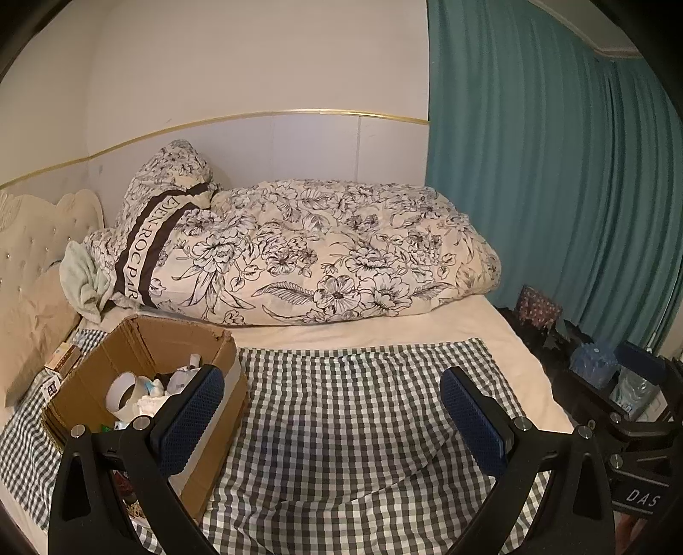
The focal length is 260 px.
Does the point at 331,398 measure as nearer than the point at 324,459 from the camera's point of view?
No

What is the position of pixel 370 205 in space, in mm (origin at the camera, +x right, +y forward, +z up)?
(122, 775, 268)

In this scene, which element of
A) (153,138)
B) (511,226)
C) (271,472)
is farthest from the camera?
(511,226)

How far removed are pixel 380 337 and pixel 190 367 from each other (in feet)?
1.28

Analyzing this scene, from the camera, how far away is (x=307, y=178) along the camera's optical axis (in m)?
1.15

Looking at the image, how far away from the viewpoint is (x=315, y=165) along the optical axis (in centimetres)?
112.1

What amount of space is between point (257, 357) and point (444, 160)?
4.029ft

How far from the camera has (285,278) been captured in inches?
22.24

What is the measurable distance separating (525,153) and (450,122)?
20.44 inches

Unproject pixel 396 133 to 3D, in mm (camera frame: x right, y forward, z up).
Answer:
(302, 1032, 736)

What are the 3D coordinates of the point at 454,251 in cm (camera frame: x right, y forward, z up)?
(34.2, 66.9, 11.5)

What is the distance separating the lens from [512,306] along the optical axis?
5.173ft

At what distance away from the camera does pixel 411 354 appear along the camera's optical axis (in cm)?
49.2

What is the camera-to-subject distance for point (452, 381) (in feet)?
0.32

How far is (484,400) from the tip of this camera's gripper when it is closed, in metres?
0.08

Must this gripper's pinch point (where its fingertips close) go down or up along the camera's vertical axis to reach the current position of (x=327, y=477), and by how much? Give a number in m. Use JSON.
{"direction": "down", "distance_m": 0.218}

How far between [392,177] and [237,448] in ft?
3.96

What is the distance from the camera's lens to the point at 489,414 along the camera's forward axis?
0.232 feet

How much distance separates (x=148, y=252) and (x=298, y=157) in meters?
0.84

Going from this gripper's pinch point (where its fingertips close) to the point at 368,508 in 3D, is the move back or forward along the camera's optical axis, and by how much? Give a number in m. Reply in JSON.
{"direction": "forward", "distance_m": 0.121}

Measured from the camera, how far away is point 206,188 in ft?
2.75

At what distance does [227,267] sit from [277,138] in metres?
0.83

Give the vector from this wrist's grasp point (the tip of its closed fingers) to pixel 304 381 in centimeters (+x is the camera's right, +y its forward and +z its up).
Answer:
(-4.8, 32.2, -12.4)

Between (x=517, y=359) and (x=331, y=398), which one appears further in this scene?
(x=517, y=359)

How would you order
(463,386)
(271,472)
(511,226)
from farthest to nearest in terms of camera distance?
(511,226) → (271,472) → (463,386)

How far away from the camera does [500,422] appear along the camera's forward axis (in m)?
0.07

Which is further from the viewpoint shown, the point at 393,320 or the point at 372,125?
the point at 372,125
